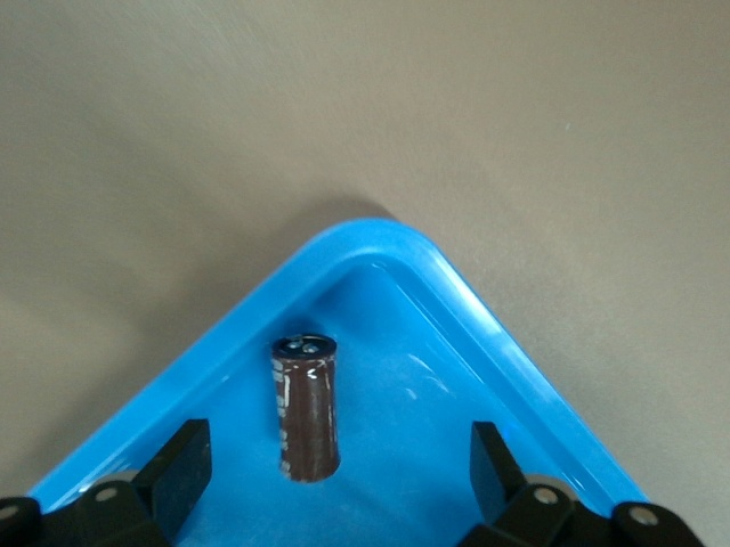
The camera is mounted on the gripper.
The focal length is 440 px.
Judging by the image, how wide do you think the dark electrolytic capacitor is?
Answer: I'd say 2.4 centimeters.
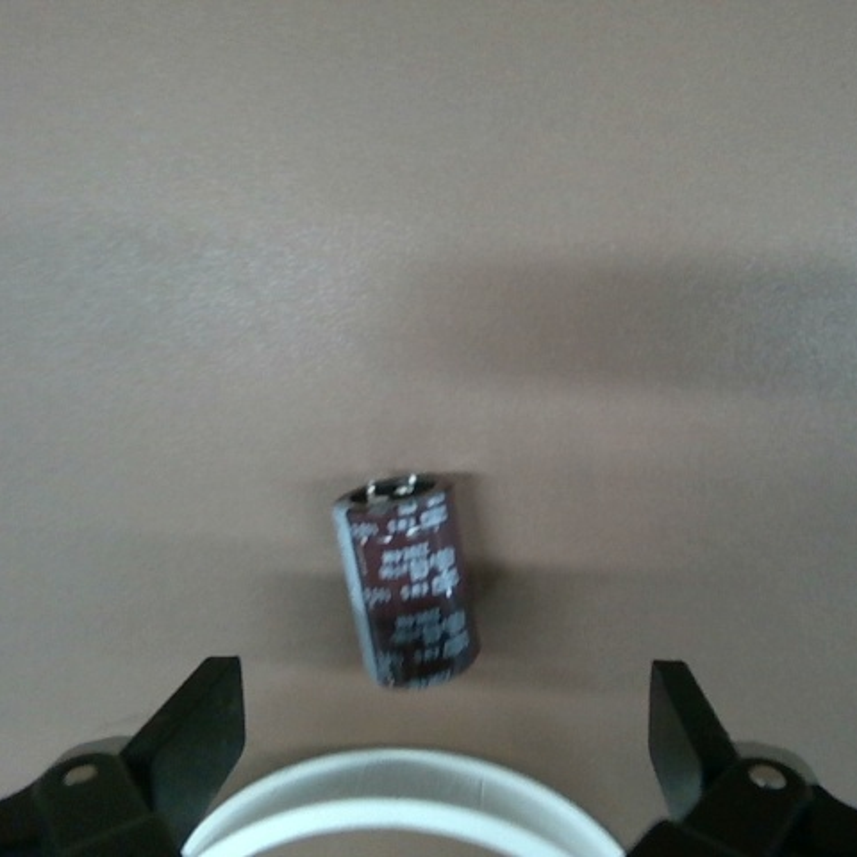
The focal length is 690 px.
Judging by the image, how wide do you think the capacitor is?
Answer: I'd say 2.8 centimeters.
